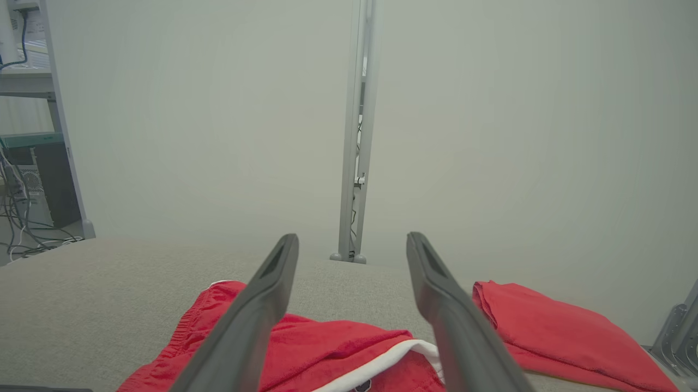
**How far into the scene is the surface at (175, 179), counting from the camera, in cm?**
87.4 centimeters.

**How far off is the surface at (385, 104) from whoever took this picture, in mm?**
716 millimeters.

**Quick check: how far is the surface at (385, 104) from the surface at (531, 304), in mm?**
575 millimeters.

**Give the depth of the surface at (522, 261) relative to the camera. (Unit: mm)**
766 millimeters.

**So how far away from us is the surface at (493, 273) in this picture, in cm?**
79.1 centimeters.

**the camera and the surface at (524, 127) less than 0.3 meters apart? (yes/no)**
No.

